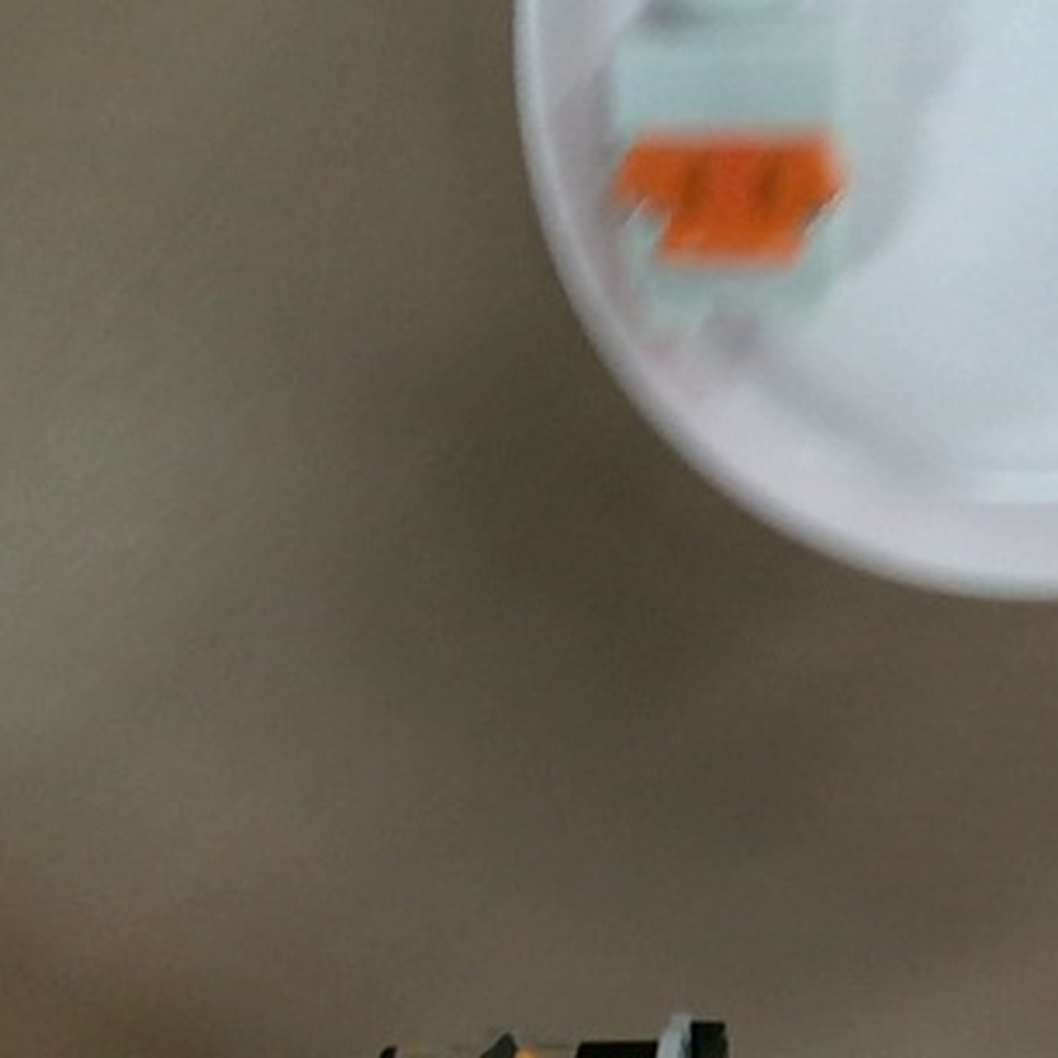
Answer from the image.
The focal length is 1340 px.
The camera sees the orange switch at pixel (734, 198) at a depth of 8.4 inches.
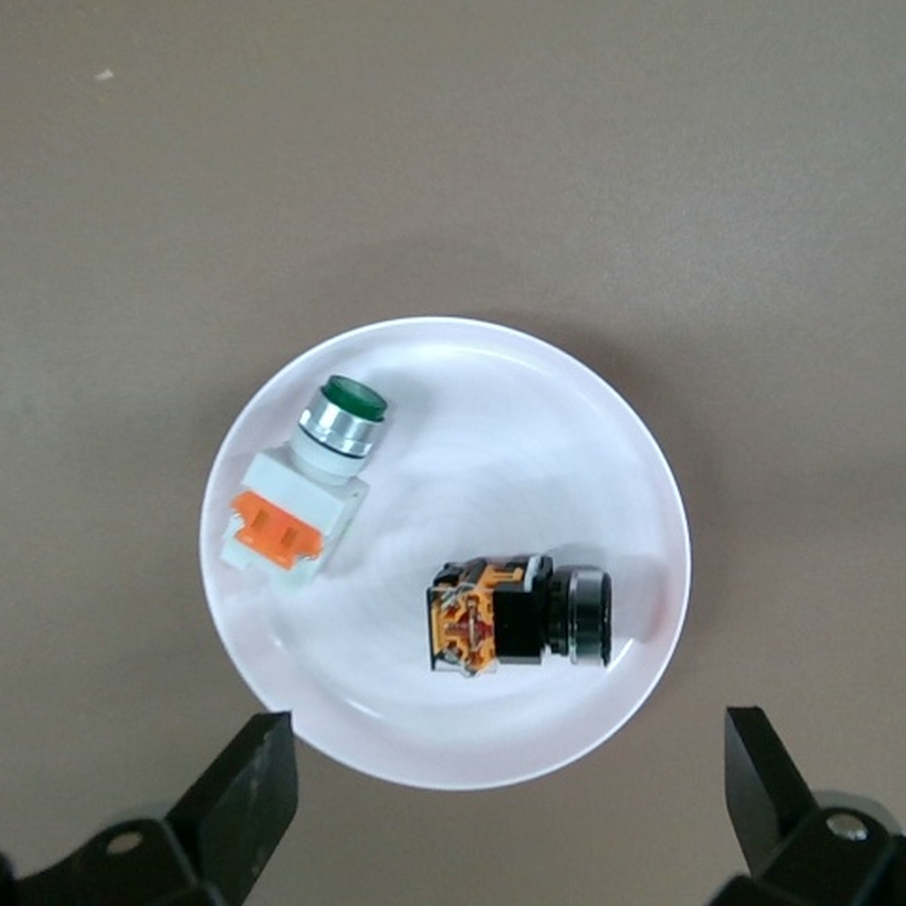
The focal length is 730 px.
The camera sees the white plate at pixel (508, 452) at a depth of 11.1 inches.
